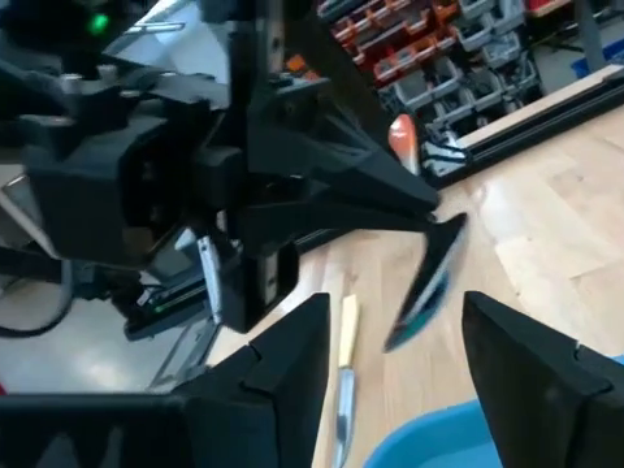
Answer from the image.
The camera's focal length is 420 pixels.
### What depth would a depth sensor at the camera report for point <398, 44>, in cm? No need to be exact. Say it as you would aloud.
two hundred fourteen centimetres

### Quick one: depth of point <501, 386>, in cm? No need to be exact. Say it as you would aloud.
eight centimetres

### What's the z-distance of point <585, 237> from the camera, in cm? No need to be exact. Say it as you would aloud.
thirty-eight centimetres

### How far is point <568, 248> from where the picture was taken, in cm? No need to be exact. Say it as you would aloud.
thirty-eight centimetres

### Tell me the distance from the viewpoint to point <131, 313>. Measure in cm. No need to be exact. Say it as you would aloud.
eighty-seven centimetres

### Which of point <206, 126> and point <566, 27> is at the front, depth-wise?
point <206, 126>

